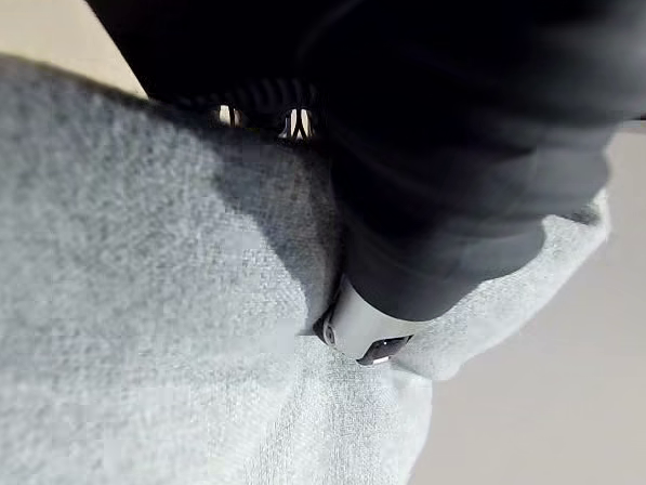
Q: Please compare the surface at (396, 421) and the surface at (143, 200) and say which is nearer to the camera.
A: Looks like the surface at (143, 200).
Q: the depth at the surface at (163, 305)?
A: I'd say 0.075 m.
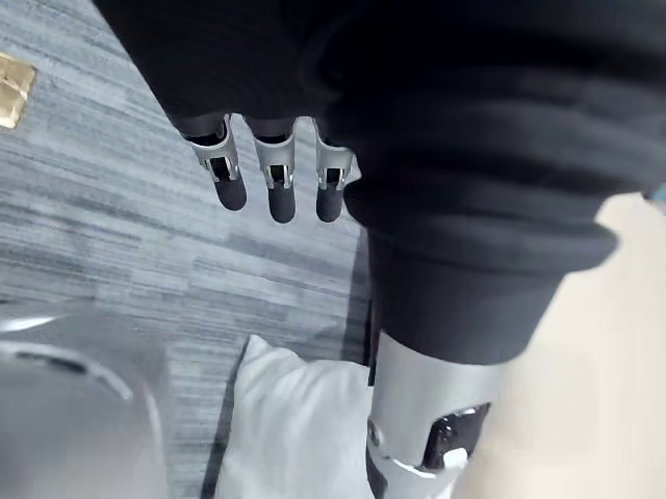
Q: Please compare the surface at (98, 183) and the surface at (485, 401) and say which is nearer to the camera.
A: Looks like the surface at (485, 401).
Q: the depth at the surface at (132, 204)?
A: I'd say 0.516 m.
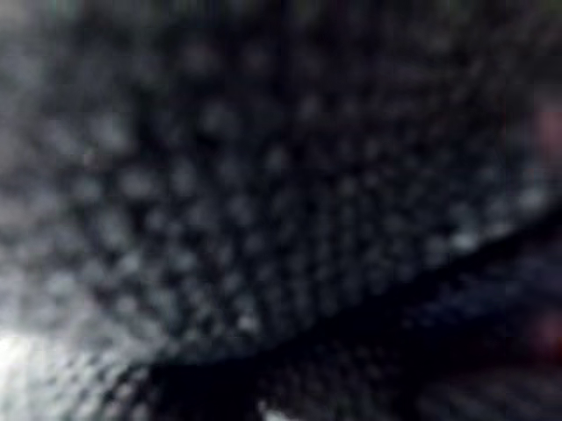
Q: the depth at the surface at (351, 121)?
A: I'd say 0.054 m.
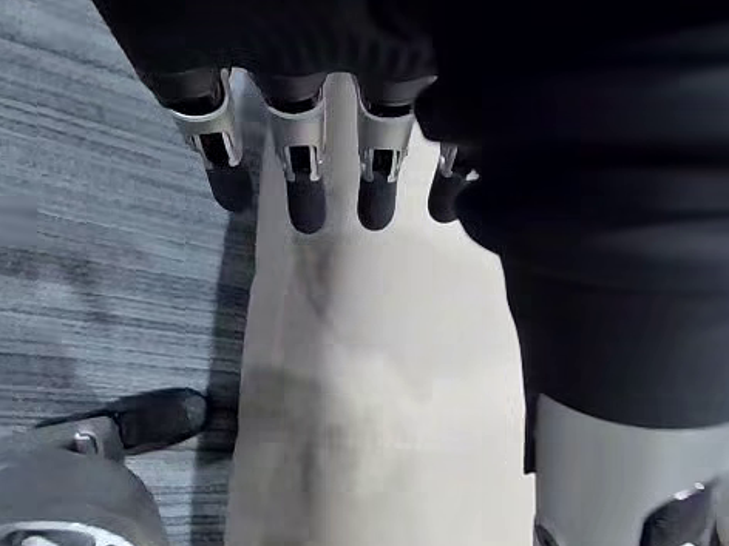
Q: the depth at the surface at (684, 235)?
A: I'd say 0.048 m.
